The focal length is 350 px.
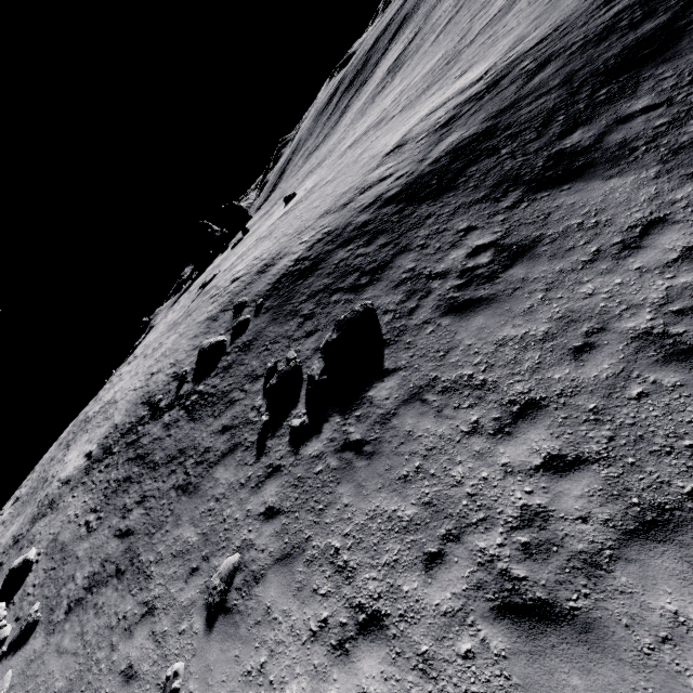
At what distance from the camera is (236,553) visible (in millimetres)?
7645

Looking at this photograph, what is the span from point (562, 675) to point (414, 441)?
3.64 m

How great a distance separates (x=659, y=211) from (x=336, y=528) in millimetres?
8462

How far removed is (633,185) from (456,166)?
6.56 metres

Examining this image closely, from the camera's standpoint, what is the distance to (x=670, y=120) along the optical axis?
7.39 metres

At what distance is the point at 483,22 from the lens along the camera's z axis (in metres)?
22.1

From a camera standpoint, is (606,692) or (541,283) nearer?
(606,692)

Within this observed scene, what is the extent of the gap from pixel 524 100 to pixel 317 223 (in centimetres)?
1030

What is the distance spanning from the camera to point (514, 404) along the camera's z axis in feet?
19.7

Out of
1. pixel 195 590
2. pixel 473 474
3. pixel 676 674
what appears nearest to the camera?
pixel 676 674

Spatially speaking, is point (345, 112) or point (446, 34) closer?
point (446, 34)

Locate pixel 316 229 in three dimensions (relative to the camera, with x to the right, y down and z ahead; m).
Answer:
(-1.55, -6.10, 17.98)

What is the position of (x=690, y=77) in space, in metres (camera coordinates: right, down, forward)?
(7.62, -5.97, 7.68)

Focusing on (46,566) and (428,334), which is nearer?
(428,334)

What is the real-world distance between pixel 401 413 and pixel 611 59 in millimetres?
11847

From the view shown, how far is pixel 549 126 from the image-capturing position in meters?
10.1

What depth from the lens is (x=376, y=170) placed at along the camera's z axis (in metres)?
18.0

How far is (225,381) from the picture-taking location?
1345 cm

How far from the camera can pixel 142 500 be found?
11383mm

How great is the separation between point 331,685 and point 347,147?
37080 mm

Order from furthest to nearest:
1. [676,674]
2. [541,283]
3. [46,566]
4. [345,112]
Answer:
[345,112], [46,566], [541,283], [676,674]

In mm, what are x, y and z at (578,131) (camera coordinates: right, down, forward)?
(6132, -5675, 9148)

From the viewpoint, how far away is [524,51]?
14250 mm
